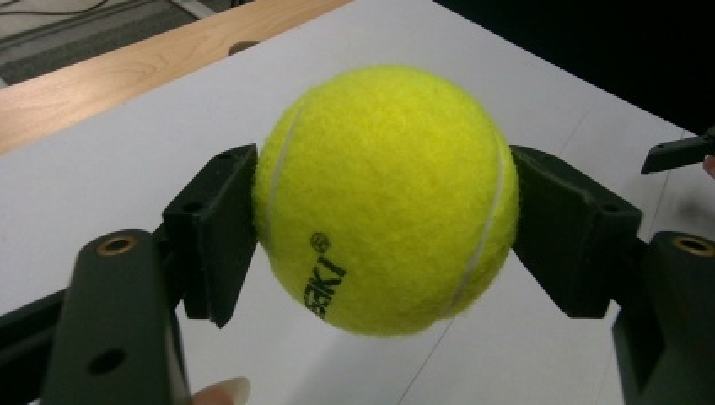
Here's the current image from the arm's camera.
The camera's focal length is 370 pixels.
The real-world width of the tennis ball is close to 53 millimeters.
Relative to the camera, the tennis ball sits at a depth of 60 millimeters.
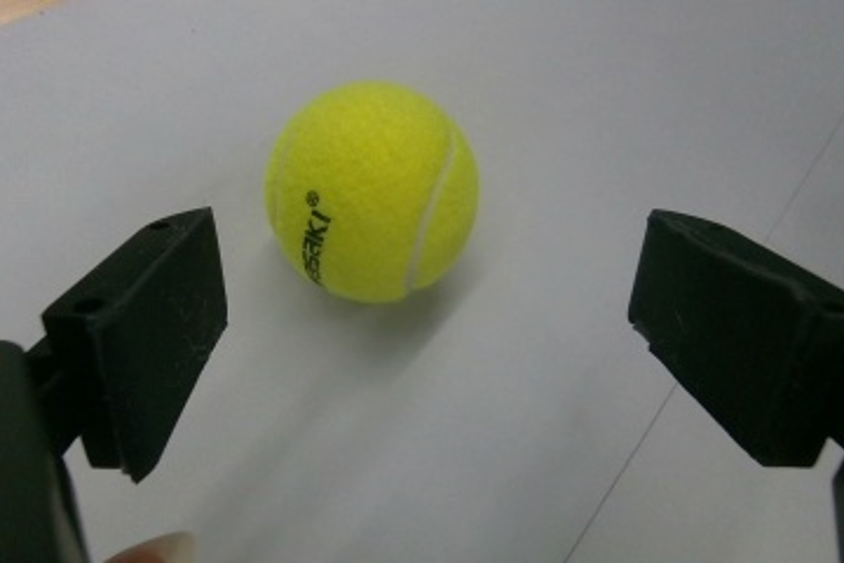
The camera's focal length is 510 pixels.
Relative to the camera, the tennis ball sits at a depth of 131 millimeters.
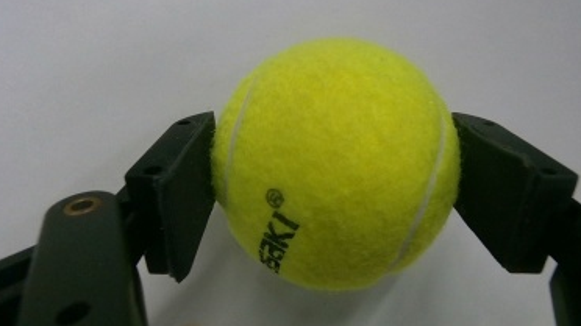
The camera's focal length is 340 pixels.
Relative to the camera, the tennis ball sits at a depth of 61 millimeters.
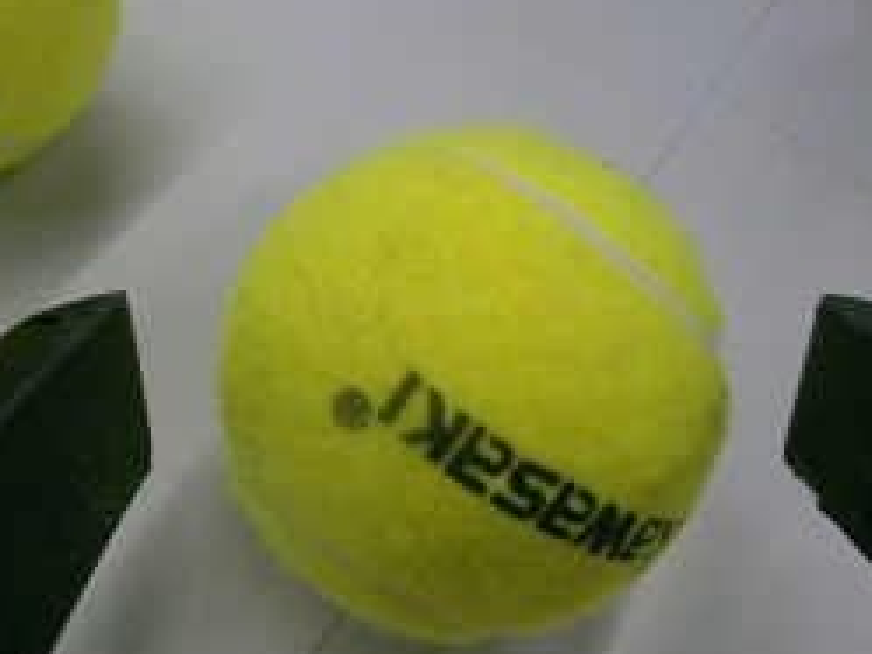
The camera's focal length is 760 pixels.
Relative to the camera, the tennis ball at 474,393 sits at a depth of 73 millimeters.
